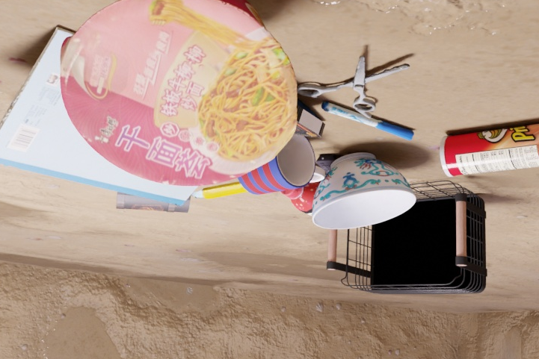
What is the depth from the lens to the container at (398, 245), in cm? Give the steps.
Opposite edges: (329, 239), (485, 239)
Actual size parallel to the image plane ≈ 25.4 cm
Size in the image = 485 − 329 = 156 px
Focal length ≈ 690 px
Distance = focal length × actual size ÷ size in the image = 690 × 25.4 ÷ 156 = 112.3 cm
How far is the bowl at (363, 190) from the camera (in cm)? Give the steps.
Opposite edges: (314, 199), (416, 199)
Actual size parallel to the image plane ≈ 14.2 cm
Size in the image = 416 − 314 = 102 px
Distance = focal length × actual size ÷ size in the image = 690 × 14.2 ÷ 102 = 96.1 cm
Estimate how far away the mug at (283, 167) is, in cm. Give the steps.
Opposite edges: (246, 191), (310, 142)
Actual size parallel to the image plane ≈ 10.6 cm
Size in the image = √((310 − 246)² + (191 − 142)²) = 81 px
Distance = focal length × actual size ÷ size in the image = 690 × 10.6 ÷ 81 = 90.3 cm
